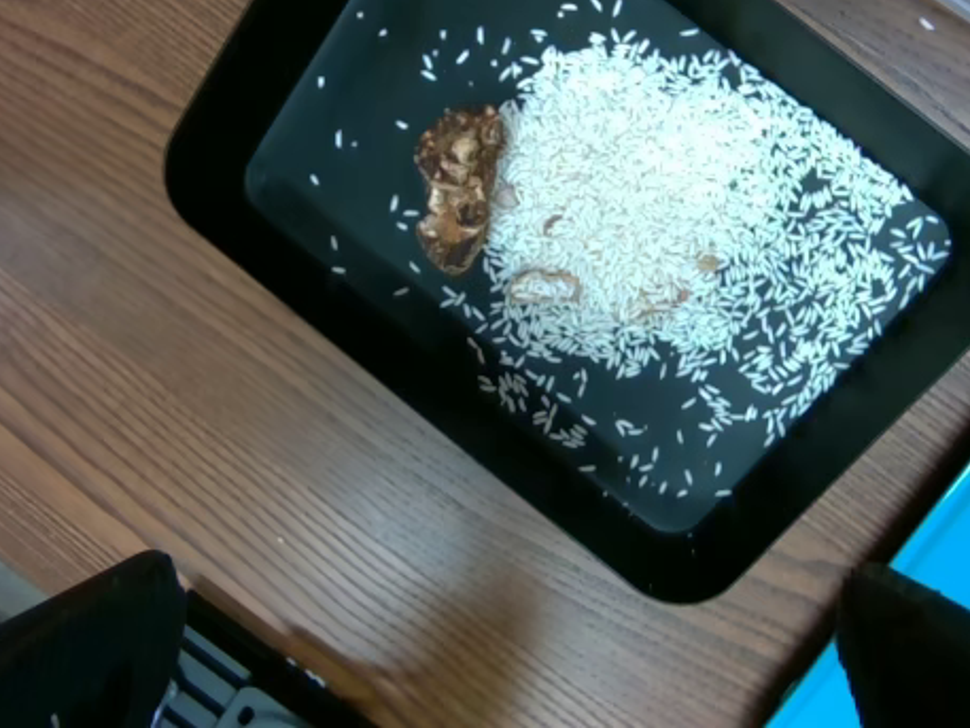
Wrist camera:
> The black tray located at 684,546 — how far ahead of the fingertips along the approach axis, in centimetres? Reply in plain English.
Looks like 15.1 cm.
> Does the end effector have to travel left to line up with the black tray located at 684,546?
No.
